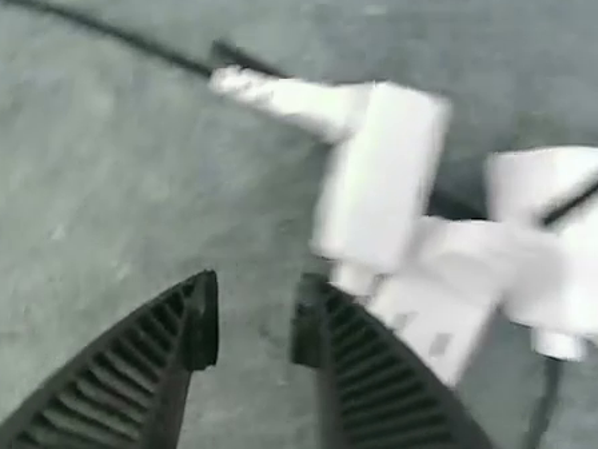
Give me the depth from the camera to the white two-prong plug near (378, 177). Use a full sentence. The estimated depth of the white two-prong plug near (378, 177) from the camera is 16.0 centimeters.
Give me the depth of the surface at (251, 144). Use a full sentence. The estimated depth of the surface at (251, 144) from the camera is 18.8 centimeters.
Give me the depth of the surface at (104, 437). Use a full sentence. The estimated depth of the surface at (104, 437) from the camera is 8.4 centimeters.
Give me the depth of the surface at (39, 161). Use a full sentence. The estimated depth of the surface at (39, 161) from the camera is 17.9 centimeters.
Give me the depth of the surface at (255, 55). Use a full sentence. The estimated depth of the surface at (255, 55) from the camera is 19.1 centimeters.
